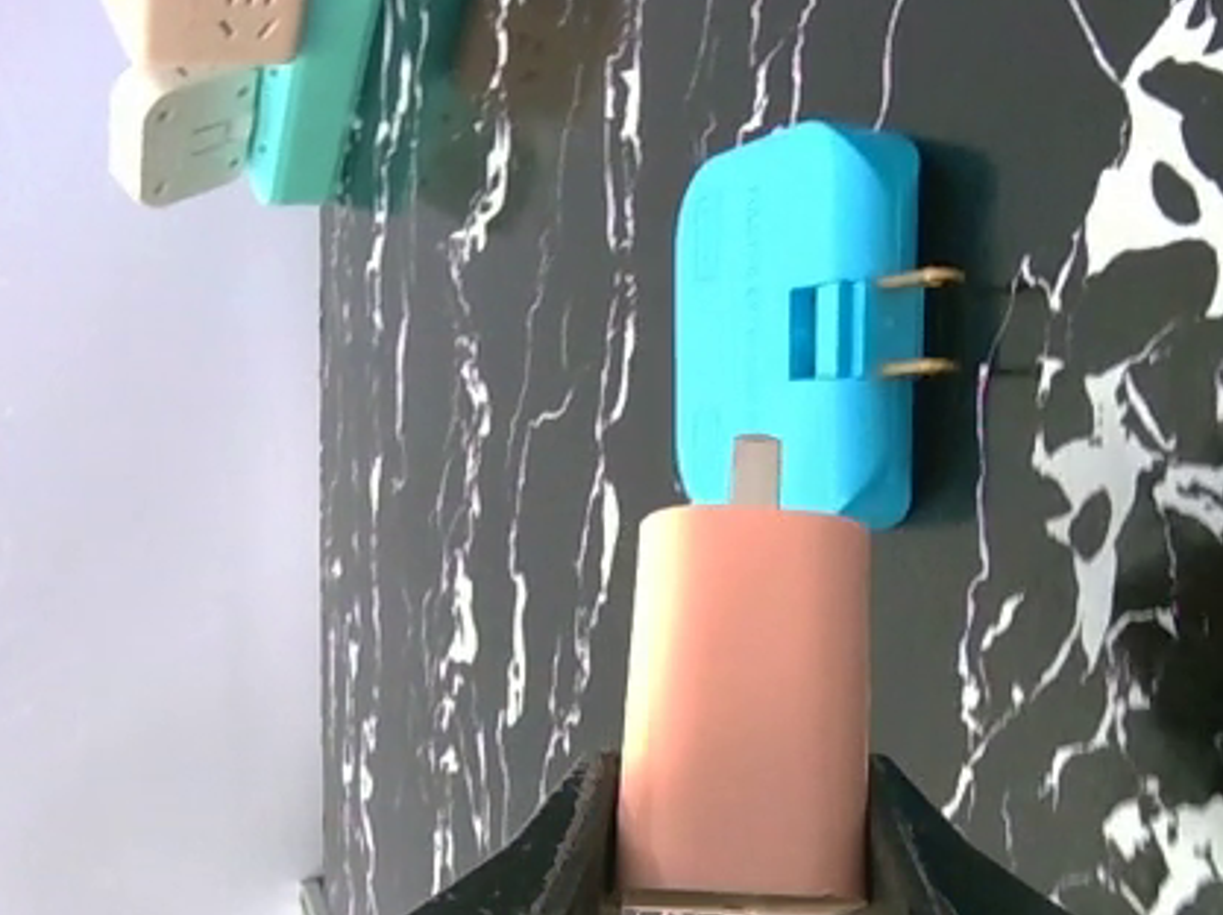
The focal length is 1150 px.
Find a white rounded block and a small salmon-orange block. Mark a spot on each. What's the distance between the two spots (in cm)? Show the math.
White rounded block: pixel (180, 130), depth: about 45.0 cm
Small salmon-orange block: pixel (743, 687), depth: about 11.8 cm
Difference in the image plane: about 30.4 cm
Depth difference = 45.0 - 11.8 = 33.2 cm
Straight-line distance = sqrt(difference in the image plane^2 + depth difference^2) = sqrt(30.4^2 + 33.2^2) = 45.0 cm
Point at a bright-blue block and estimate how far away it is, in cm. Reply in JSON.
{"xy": [802, 324], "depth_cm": 18.4}
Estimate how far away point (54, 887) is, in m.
0.679
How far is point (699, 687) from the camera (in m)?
0.118
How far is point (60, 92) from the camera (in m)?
0.513
